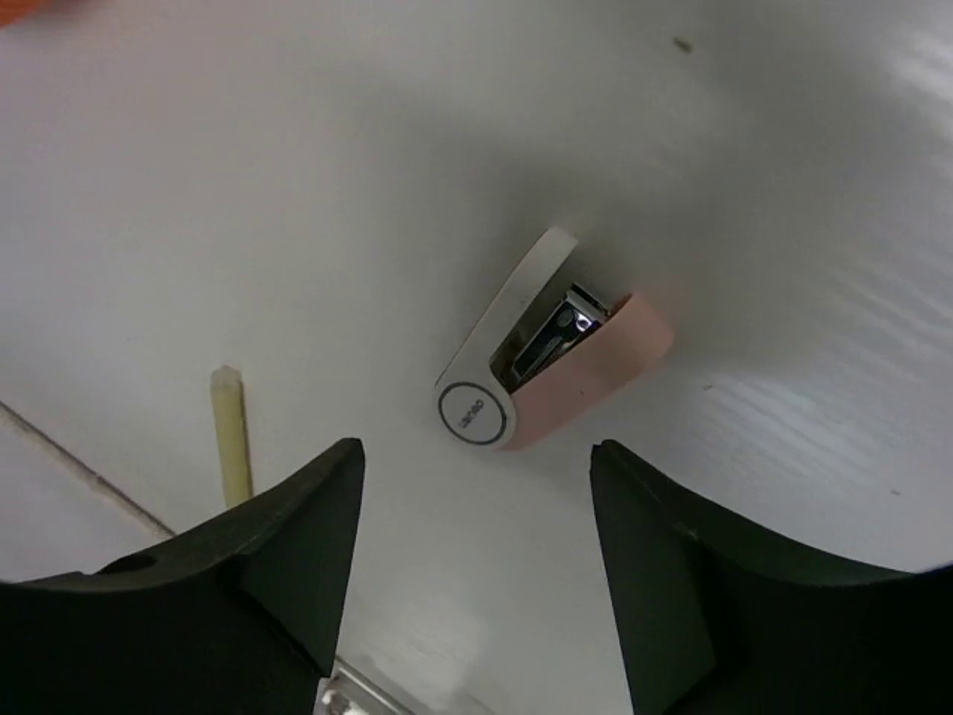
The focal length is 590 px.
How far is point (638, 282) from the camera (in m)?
0.160
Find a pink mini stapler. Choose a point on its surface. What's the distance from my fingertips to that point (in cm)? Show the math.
Where the fingertips would meet: at (476, 450), depth ≈ 14.9 cm
Pink mini stapler: at (547, 350), depth ≈ 15.9 cm
Forward = object depth - fingertip depth = 15.9 - 14.9 = 1.0 cm
Right of the fingertips ≈ 1.9 cm
Down from the fingertips ≈ -2.5 cm
Total distance = √(forward² + right² + down²) = √(1.0² + 1.9² + (-2.5)²) = 3.3 cm
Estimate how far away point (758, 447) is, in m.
0.166
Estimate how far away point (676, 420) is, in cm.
17.2
